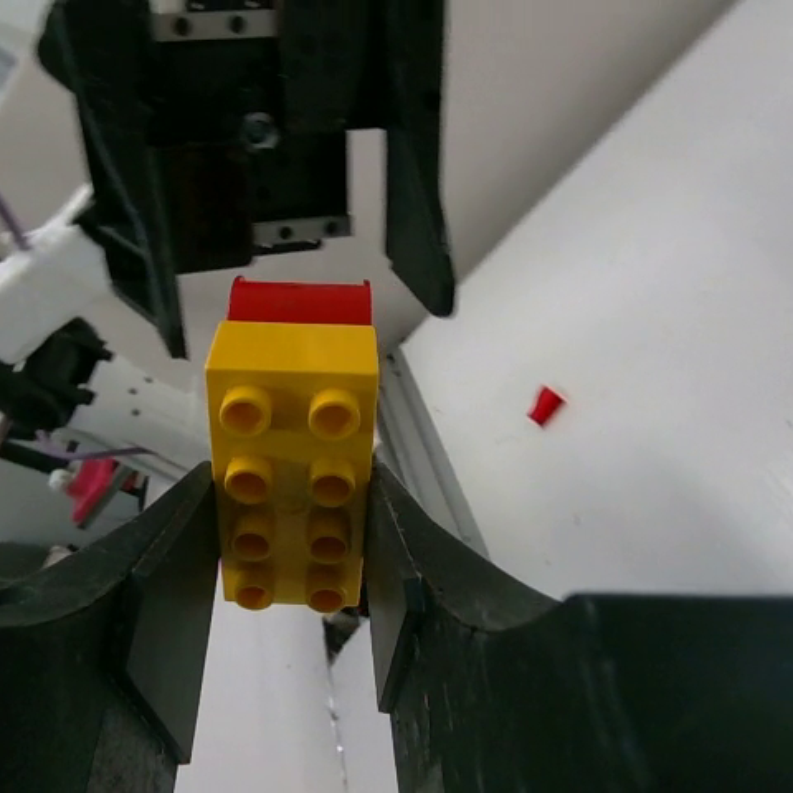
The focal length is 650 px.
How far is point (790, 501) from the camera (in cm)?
40.1
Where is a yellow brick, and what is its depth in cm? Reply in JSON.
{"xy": [291, 387], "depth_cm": 11.9}
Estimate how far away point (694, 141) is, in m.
0.63
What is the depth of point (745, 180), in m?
0.55
